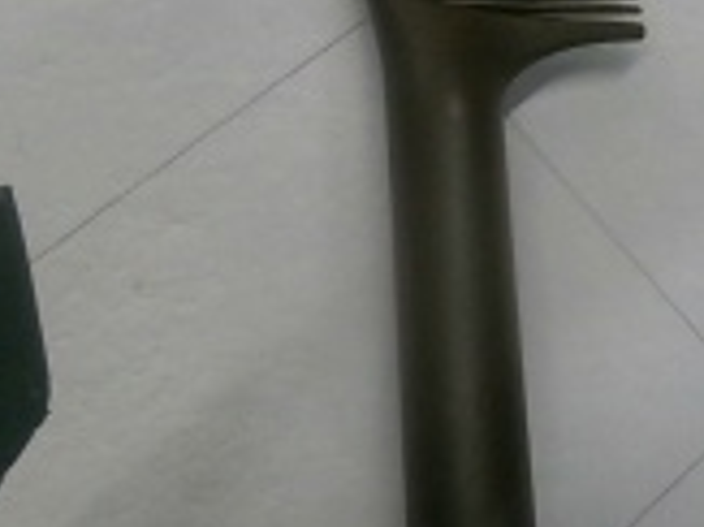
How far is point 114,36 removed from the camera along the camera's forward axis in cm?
16.4

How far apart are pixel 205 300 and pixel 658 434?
7.7 centimetres

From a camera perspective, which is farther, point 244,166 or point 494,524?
point 244,166

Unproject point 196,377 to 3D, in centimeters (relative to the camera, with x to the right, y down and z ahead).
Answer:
(-2.4, 1.8, 15.0)

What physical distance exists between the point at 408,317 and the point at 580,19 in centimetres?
6.1

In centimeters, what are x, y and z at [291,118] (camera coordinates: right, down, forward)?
(-1.0, -2.4, 16.1)

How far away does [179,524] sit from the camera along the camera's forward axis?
145mm

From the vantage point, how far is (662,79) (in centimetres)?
16.2

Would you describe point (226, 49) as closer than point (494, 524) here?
No

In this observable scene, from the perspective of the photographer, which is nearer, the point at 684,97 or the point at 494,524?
the point at 494,524

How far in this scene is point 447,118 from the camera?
0.492 feet

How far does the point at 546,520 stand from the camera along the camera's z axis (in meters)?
0.145

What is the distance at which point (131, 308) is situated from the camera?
6.03 inches

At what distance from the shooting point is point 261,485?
146mm

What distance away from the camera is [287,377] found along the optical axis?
15.0 cm

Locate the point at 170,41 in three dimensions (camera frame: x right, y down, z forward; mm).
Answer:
(-30, -37, 164)

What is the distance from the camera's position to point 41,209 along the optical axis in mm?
157

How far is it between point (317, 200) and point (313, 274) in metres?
0.012

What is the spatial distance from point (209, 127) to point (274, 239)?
0.022 metres

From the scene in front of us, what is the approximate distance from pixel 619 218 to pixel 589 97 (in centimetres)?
2.2
